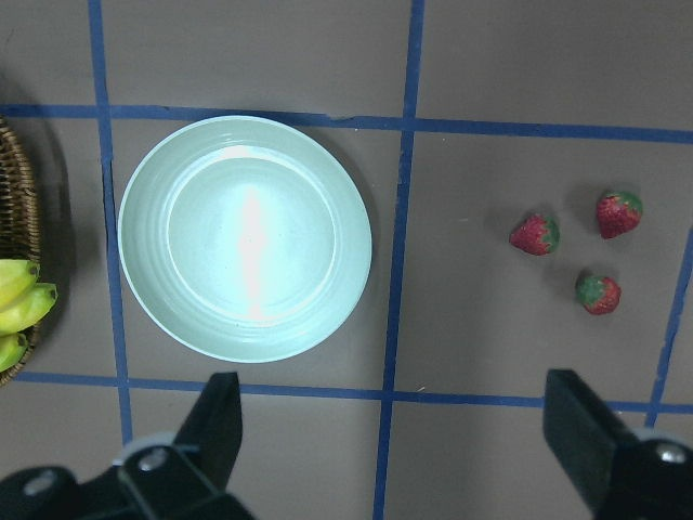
[request] Give me the range from the camera to the point at (x=209, y=285).
[reply] Roughly 42.3 centimetres
[request] So how much further back is the point at (x=447, y=399) than the point at (x=452, y=31), then?
[reply] Roughly 7.9 centimetres
[request] Could you check which is nearer to the camera, the point at (x=5, y=41) or the point at (x=364, y=497)?
[reply] The point at (x=5, y=41)
[request] Camera distance of the point at (x=378, y=235)?
[reply] Roughly 41.7 centimetres
[request] Taking 37 centimetres as the threshold, is the point at (x=508, y=458) beyond it from the camera?
[reply] Yes
